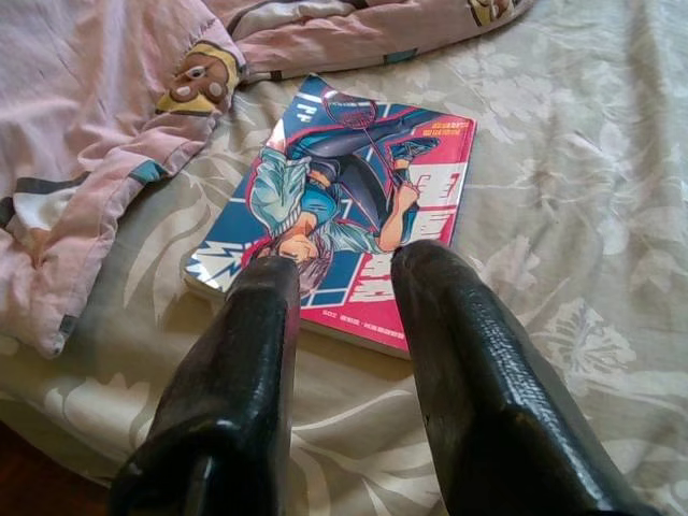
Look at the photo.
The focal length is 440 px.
What's the camera's distance to point x=58, y=380? Report lengths in centimetres. Number only.
25.8
For the log: distance between point x=58, y=380 and point x=319, y=134? Report lengths in centimetres. Number only.
23.7
Who's closer to the camera, point x=319, y=134 or point x=289, y=237?
point x=289, y=237
